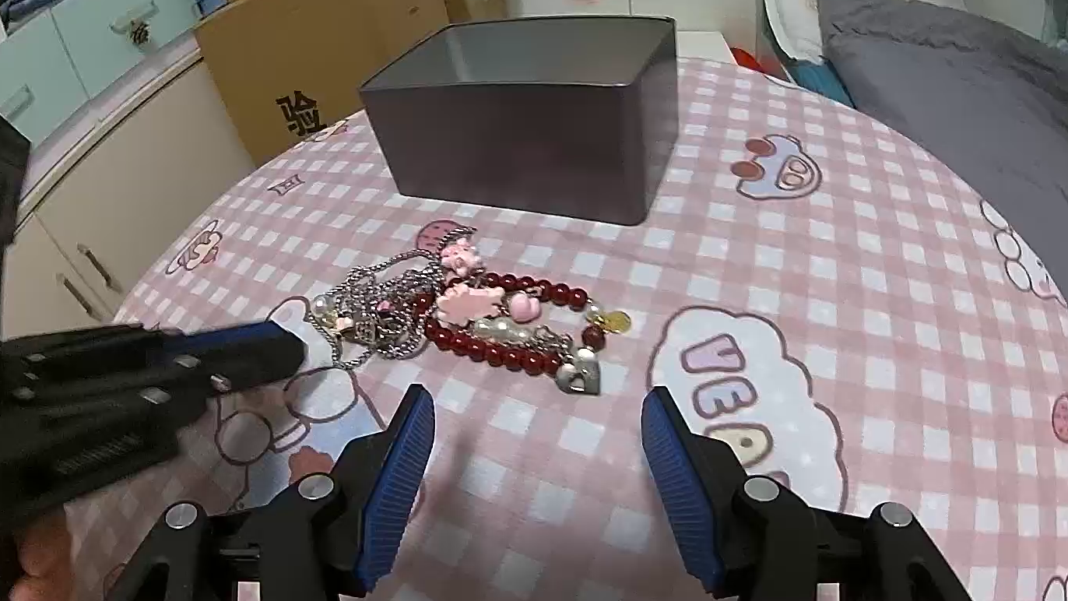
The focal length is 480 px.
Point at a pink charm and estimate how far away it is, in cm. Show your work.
Pixel: (461, 304)
Edge pixels: (437, 304), (498, 304)
Apparent size = 498 - 437 = 61 px
True size: about 2.3 cm
Distance = focal length * true size / apparent size = 480 * 2.3 / 61 = 18.1 cm
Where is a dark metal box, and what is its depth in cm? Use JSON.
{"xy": [530, 114], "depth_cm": 18.8}
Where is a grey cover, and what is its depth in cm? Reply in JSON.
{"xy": [907, 68], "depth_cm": 67.9}
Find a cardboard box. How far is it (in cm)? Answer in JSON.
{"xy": [288, 54], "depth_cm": 74.2}
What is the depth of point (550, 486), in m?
0.135
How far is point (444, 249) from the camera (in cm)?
21.1
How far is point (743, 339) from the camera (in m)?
0.158
